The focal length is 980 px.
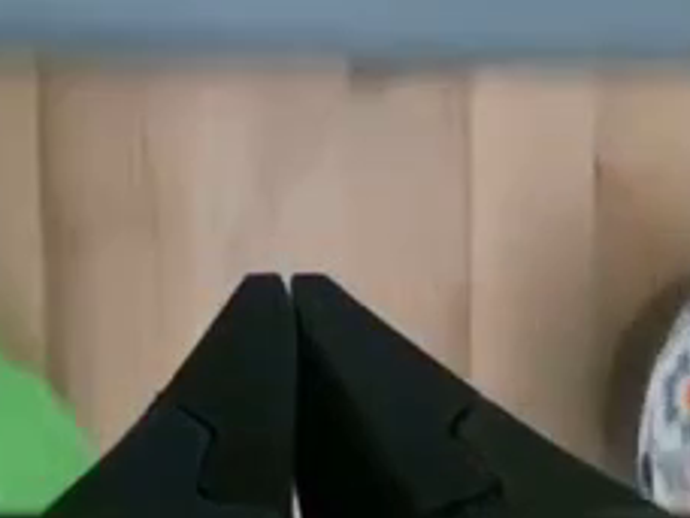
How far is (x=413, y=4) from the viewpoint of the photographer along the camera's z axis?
0.456ft

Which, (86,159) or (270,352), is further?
(86,159)

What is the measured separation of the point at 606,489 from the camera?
0.068 m

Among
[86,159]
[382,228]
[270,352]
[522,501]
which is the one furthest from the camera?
[382,228]

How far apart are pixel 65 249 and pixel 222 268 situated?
0.157 feet

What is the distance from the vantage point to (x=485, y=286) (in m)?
0.329

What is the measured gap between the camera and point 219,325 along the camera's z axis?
0.299 ft

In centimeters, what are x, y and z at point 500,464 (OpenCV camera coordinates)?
(1.0, 1.3, 6.9)

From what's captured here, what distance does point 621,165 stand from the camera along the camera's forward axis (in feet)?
1.105

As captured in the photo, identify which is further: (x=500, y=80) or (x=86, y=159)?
(x=500, y=80)

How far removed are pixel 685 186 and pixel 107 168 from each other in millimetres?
194

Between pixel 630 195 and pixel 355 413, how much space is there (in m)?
0.281

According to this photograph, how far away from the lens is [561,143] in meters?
0.332

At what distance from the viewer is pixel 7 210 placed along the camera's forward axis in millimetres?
271

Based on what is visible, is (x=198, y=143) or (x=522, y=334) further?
(x=522, y=334)

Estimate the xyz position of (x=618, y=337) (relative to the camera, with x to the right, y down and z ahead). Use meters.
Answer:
(0.089, 0.025, 0.346)

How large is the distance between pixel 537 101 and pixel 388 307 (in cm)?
8.3

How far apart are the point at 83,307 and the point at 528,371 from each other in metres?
0.148

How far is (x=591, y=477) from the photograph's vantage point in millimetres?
69

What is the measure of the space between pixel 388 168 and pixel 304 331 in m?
0.225

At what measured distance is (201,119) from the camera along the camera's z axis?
288 millimetres

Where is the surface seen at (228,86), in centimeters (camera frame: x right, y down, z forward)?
(-3.5, -5.2, 29.0)

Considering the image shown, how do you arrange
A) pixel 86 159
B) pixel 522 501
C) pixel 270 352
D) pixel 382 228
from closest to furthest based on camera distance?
pixel 522 501 < pixel 270 352 < pixel 86 159 < pixel 382 228
